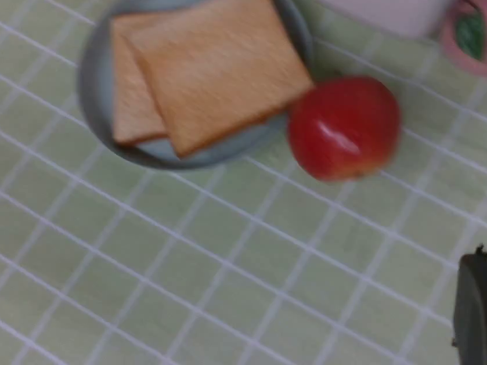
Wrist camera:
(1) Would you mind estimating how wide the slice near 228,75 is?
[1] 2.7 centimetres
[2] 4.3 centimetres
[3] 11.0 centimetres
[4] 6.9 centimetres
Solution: [3] 11.0 centimetres
